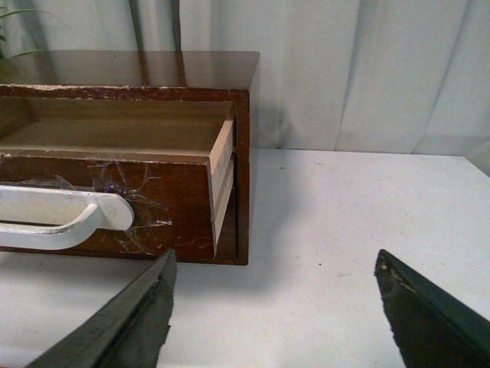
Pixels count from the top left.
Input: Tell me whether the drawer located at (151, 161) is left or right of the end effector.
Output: Looks like left.
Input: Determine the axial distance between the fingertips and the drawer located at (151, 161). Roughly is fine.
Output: Around 9 centimeters to go.
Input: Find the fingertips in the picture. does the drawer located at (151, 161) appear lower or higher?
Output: The drawer located at (151, 161) is higher in the picture.
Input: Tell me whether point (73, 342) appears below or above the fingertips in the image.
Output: Point (73, 342) appears below the fingertips in the image.
